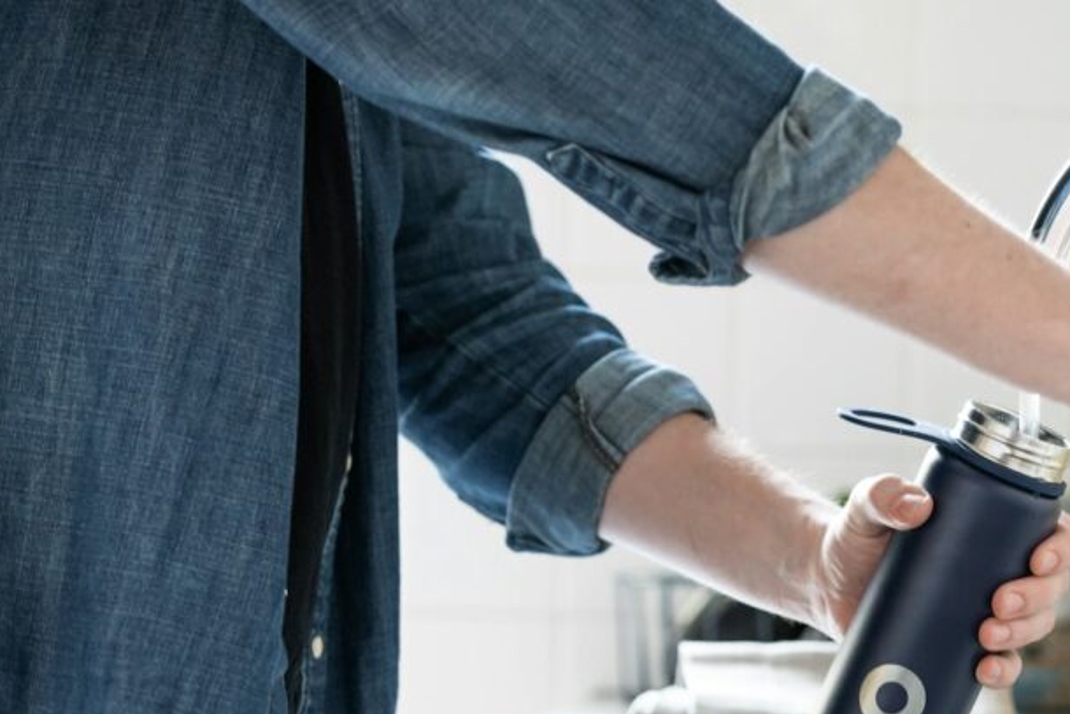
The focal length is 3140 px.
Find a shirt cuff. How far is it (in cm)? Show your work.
Position in the image: (798, 167)
Edge pixels: (663, 281), (869, 100)
Size in pixels = √((869 - 663)² + (281 - 100)²) = 274 px
Real size ≈ 13.1 cm
Depth = focal length · real size / size in pixels = 3140 · 13.1 / 274 = 150.1 cm
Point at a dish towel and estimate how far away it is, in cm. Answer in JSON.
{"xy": [770, 711], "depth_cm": 214.7}
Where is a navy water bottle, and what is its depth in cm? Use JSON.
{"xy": [925, 630], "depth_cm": 157.6}
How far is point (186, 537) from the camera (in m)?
1.698
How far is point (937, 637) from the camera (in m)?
1.577
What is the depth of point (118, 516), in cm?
168.5
